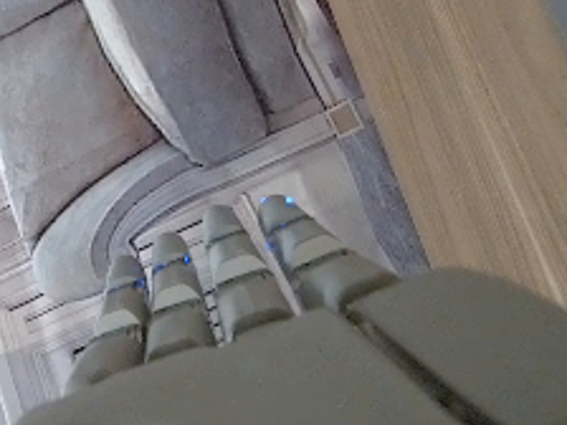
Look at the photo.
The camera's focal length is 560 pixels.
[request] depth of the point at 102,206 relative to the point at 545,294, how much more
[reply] 4.5 in.
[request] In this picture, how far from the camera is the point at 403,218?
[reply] The point at 403,218 sits about 22.7 in away.
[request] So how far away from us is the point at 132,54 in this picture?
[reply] 21.3 in.
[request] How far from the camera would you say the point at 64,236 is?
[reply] About 20.3 in.
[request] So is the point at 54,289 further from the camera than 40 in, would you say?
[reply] No.
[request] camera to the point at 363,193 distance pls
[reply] About 22.4 in.
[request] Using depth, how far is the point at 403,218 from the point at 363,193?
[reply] Around 1.6 in.
